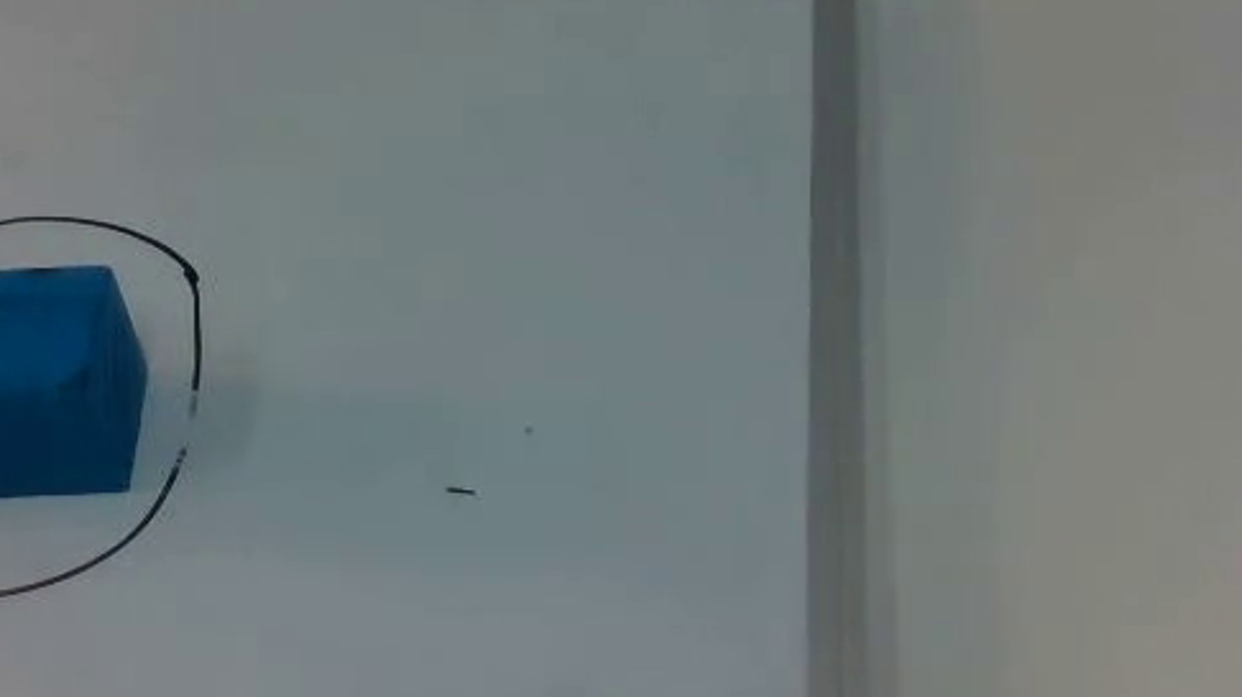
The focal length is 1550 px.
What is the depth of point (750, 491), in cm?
46.2
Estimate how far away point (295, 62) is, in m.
0.596
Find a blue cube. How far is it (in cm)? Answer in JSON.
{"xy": [29, 379], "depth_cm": 43.2}
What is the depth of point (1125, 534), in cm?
45.4
